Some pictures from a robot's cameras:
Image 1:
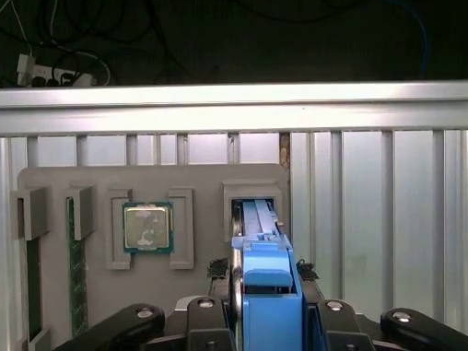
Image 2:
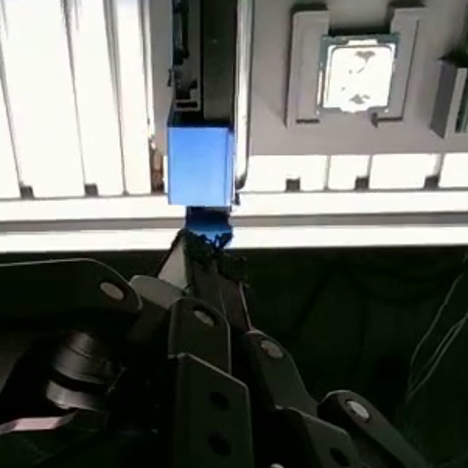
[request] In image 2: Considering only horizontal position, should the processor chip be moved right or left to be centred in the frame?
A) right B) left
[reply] B
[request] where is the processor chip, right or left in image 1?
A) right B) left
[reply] B
